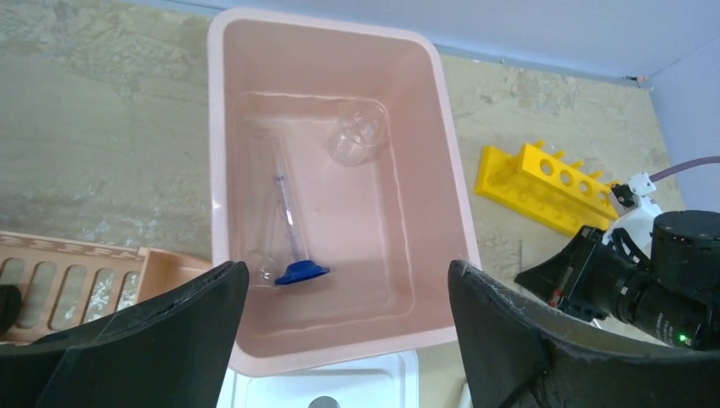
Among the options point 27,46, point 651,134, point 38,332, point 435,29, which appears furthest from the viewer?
point 651,134

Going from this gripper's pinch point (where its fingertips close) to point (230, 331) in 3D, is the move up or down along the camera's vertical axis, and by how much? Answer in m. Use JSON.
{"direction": "down", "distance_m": 0.019}

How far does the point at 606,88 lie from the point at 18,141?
2.840 feet

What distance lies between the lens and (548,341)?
2.77 inches

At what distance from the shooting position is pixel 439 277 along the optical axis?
13.76 inches

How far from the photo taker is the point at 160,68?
0.414 metres

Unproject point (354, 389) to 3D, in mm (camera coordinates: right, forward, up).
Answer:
(-11, 378, -189)

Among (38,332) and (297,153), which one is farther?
(297,153)

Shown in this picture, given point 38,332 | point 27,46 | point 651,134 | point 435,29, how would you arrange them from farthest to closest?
point 651,134 → point 435,29 → point 27,46 → point 38,332

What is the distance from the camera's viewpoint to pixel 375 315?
40.8cm

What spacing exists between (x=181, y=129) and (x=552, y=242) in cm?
51.6

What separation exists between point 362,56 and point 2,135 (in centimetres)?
35.7

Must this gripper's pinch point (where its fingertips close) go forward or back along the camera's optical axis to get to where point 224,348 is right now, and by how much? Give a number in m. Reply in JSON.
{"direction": "back", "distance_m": 0.024}

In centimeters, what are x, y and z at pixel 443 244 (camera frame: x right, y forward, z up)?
(7.3, 34.3, -3.5)

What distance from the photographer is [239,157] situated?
40.7 cm

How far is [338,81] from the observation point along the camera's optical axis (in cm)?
40.2

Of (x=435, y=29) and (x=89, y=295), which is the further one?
(x=435, y=29)

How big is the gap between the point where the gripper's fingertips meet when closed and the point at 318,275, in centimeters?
24.2

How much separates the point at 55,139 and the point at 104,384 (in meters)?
0.407

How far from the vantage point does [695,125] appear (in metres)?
0.661

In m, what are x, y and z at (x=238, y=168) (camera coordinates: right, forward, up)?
(-0.141, 0.404, 0.043)

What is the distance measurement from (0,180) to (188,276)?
19.1cm

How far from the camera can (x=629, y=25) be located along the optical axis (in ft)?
1.896

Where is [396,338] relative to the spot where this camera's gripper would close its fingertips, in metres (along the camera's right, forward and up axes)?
(0.031, 0.124, -0.073)

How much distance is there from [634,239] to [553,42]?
0.386 m

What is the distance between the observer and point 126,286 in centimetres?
34.6

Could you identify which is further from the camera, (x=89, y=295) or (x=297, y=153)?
(x=297, y=153)
